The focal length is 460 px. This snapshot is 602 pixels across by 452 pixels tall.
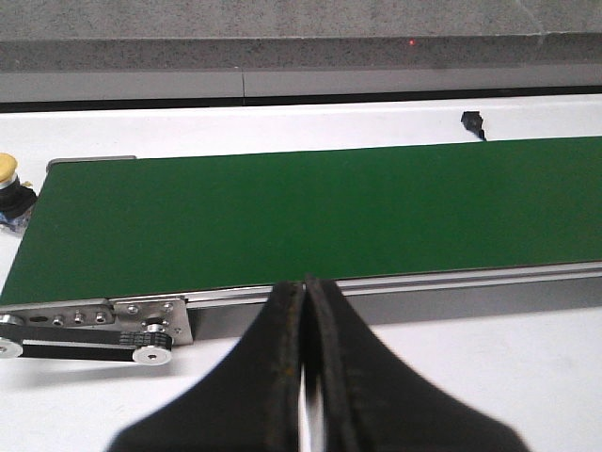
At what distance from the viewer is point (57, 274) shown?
0.339 meters

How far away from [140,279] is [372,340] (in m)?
0.287

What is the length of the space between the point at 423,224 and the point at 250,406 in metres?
0.337

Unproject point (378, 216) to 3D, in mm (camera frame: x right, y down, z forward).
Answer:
(65, 9, 388)

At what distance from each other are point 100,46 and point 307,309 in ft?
1.704

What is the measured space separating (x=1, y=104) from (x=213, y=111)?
0.264 metres

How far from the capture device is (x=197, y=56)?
54.7 centimetres

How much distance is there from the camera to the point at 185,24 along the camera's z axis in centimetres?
55.2

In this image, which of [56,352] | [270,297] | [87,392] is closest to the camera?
[270,297]

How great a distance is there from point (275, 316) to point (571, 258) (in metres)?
0.343

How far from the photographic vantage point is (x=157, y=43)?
1.738 ft

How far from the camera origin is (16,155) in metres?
0.527

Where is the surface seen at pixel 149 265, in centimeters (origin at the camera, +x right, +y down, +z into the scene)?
(-11.5, 4.5, 34.8)

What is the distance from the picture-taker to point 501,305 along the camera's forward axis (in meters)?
0.414

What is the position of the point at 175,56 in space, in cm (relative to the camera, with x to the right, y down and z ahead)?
(-14.9, -17.4, 54.6)

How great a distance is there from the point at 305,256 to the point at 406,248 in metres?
0.081

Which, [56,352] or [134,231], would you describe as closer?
[56,352]

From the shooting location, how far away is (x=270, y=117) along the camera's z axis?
594 millimetres

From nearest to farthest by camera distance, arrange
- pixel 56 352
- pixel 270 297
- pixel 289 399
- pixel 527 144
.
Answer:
pixel 289 399 < pixel 270 297 < pixel 56 352 < pixel 527 144

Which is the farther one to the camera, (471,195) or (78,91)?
(78,91)

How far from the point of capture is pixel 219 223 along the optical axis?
0.378 meters

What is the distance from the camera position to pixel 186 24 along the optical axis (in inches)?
21.75

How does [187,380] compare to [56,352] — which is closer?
[56,352]
